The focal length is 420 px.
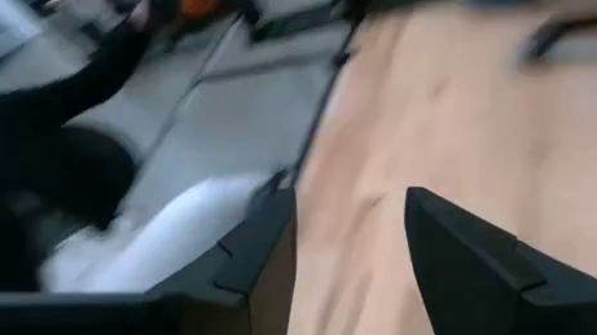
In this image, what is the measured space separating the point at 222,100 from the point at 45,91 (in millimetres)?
1752

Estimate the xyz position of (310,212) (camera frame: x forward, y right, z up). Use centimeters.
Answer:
(56.0, 1.6, -5.9)

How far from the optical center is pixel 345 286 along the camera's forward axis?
1.538 feet

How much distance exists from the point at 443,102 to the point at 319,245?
0.819 ft

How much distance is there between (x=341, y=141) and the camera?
0.610 m

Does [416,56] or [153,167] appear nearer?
[416,56]

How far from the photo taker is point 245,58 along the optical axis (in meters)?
2.781

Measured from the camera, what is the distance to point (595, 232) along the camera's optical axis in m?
0.368

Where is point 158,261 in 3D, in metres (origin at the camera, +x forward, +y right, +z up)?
(0.663, -0.216, -0.145)

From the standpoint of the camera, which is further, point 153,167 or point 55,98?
point 153,167

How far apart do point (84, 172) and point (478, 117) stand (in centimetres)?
83.0

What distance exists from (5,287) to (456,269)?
0.855 m

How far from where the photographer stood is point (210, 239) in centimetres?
66.2

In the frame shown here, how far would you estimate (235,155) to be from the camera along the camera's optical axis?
2.170 metres

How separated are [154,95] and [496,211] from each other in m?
3.148

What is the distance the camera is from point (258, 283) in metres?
0.063

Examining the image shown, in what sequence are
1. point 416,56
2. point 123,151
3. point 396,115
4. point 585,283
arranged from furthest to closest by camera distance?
1. point 123,151
2. point 416,56
3. point 396,115
4. point 585,283

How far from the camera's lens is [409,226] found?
0.329ft

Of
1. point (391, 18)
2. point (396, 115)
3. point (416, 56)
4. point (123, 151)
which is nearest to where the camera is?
point (396, 115)

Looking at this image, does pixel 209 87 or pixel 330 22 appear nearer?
pixel 330 22

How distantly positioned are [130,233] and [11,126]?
0.337 meters

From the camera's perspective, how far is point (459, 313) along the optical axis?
2.99 inches

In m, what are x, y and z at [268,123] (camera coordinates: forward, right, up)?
(2.191, -0.155, 0.233)
